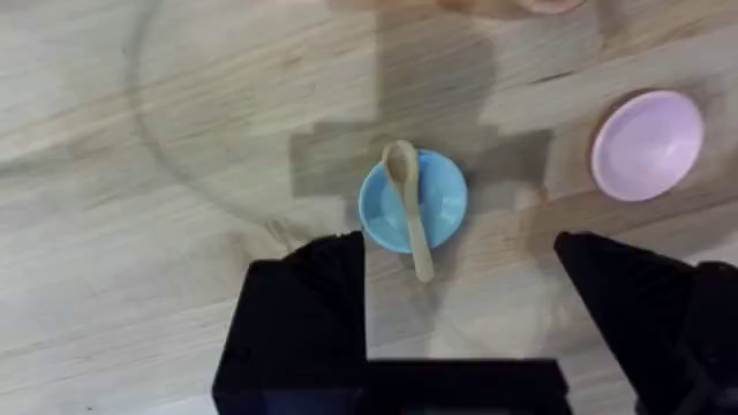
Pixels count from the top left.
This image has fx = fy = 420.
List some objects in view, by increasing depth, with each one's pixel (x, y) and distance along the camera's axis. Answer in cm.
wooden spoon: [399, 159]; 28.4 cm
pink bowl: [653, 140]; 30.6 cm
light blue bowl: [443, 194]; 30.7 cm

